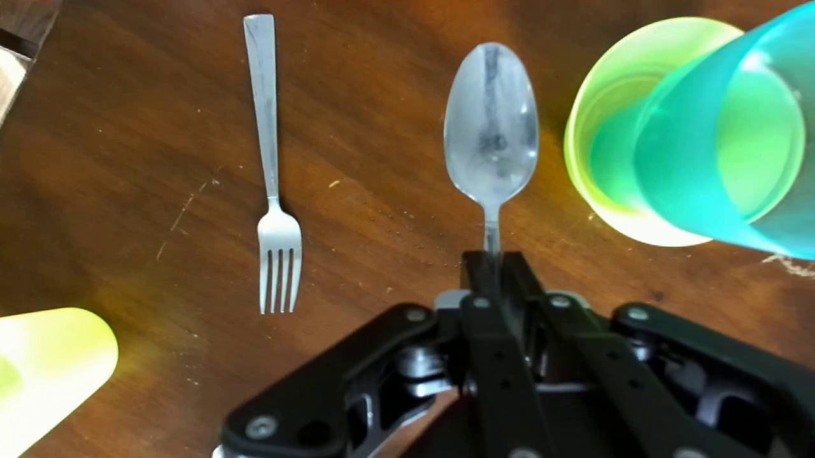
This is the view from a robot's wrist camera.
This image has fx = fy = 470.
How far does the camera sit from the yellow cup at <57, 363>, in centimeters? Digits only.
25.5
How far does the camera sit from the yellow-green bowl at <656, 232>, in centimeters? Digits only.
25.0
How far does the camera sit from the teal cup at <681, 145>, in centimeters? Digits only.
17.3
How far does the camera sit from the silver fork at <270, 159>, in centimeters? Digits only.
29.5
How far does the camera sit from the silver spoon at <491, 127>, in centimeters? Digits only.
16.7
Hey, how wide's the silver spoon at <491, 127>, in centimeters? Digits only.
3.4
